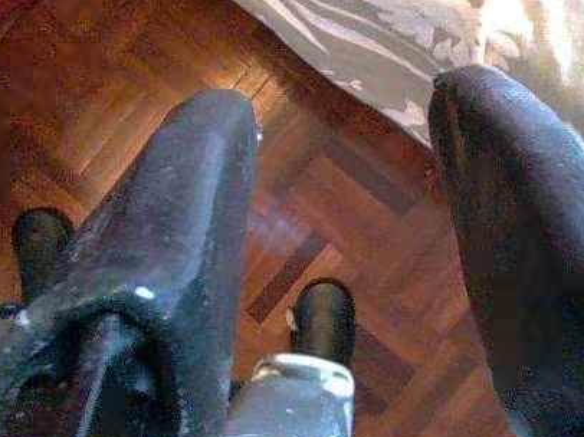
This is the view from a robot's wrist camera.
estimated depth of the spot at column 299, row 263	0.695m.
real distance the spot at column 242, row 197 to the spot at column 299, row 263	0.614m.
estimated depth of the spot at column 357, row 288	0.694m.
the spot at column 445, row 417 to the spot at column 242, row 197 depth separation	0.615m.
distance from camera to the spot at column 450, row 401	0.697m.
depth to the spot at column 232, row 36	0.668m.
